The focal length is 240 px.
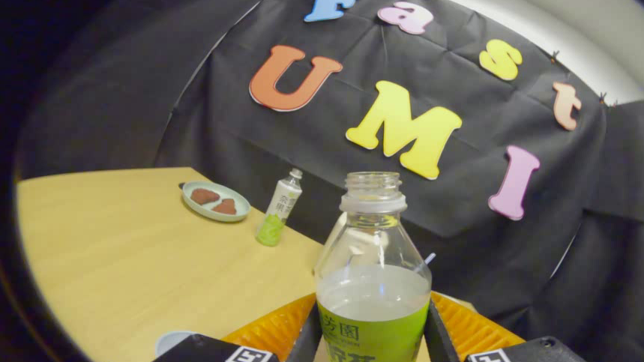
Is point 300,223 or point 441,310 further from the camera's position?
point 300,223

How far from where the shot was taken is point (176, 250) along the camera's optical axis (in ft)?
1.285

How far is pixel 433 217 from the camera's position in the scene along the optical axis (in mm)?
737

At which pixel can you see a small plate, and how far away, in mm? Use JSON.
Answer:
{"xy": [215, 201], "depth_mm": 640}

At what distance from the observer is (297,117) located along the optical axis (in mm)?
796

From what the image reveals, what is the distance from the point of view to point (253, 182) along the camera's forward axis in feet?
2.672

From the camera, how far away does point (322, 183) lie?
2.586 feet

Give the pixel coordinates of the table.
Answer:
(117,260)

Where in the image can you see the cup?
(175, 342)

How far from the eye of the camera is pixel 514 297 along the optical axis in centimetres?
65.3

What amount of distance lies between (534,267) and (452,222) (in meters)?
0.488

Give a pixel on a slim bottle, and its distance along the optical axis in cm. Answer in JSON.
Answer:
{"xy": [279, 212], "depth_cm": 55.7}

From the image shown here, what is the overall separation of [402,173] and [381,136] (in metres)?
0.159

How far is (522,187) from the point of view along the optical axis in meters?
0.673

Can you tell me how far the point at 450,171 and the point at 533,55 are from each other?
87.1 cm

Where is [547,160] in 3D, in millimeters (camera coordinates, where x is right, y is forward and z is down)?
(873, 639, -123)

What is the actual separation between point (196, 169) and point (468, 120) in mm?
1033

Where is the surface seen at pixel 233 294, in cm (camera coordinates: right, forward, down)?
(-16.6, 35.5, 21.5)

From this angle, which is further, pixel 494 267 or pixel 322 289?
pixel 494 267

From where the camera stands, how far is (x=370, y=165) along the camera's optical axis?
0.775 meters
